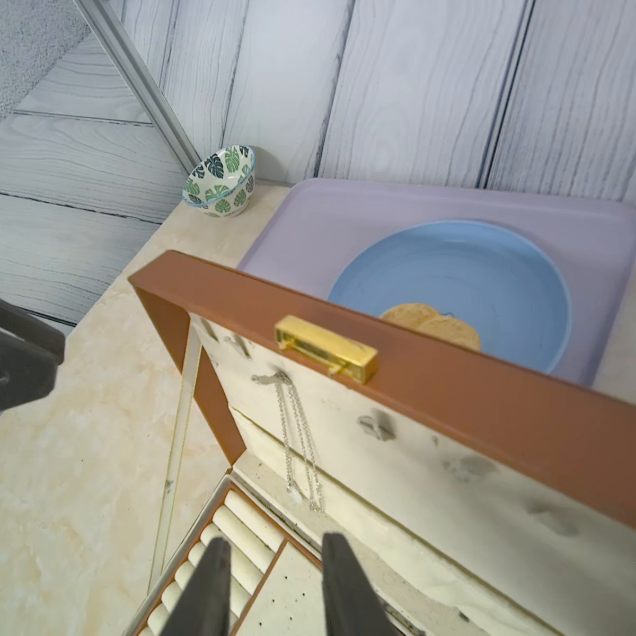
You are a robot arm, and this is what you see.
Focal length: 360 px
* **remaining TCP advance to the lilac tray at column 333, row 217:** 40.6 cm.
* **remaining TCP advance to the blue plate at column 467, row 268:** 26.6 cm.
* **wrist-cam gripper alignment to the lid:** 6.6 cm right, 2.9 cm up.
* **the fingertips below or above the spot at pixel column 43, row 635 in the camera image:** Above.
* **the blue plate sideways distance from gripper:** 18.0 cm right.
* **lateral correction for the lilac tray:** Right.
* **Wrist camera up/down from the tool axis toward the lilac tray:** Up.
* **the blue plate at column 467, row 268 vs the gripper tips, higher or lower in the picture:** Higher.
